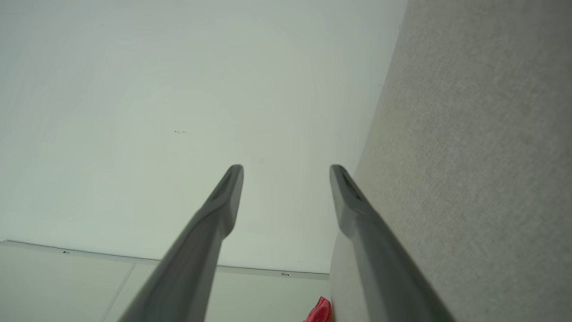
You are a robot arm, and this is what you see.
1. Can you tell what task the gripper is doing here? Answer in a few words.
Not clear; it isn't holding anything
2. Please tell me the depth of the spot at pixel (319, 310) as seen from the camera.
0.574 m
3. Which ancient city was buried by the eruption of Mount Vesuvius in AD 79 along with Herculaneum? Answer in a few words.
Pompeii
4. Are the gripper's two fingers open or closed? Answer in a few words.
Open, with a gap between
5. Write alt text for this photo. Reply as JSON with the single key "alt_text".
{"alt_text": "Two dark gripper fingers in front of a plain white surface and a speckled grey surface, with a bit of something red at the bottom edge."}
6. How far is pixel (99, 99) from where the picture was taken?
0.626 m
